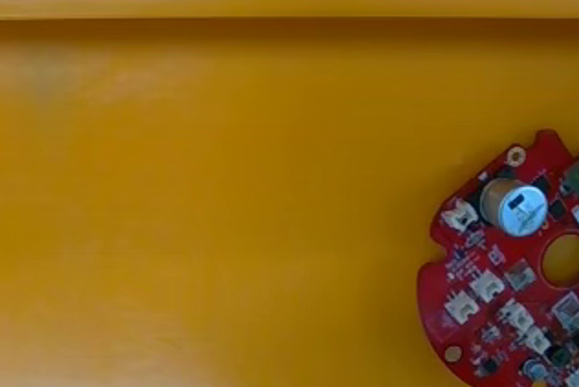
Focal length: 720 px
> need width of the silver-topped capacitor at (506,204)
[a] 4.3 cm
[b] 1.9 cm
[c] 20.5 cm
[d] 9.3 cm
b
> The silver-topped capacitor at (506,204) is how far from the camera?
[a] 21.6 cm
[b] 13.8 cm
a
